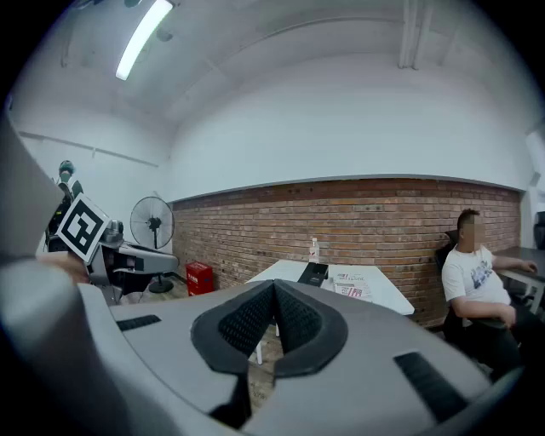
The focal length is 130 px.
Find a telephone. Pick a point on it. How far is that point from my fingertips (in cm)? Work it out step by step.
Where the fingertips would meet: pixel (265, 277), depth ~ 10.7 cm
Telephone: pixel (312, 273), depth ~ 64.6 cm
Ahead = object depth - fingertip depth = 64.6 - 10.7 = 53.9 cm
Right of the fingertips ~ 22.2 cm
Down from the fingertips ~ 25.3 cm
Distance = sqrt(ahead**2 + right**2 + down**2) = sqrt(53.9**2 + 22.2**2 + 25.3**2) = 63.5 cm
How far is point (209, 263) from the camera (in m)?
1.59
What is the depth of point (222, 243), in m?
1.49
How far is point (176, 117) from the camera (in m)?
2.04
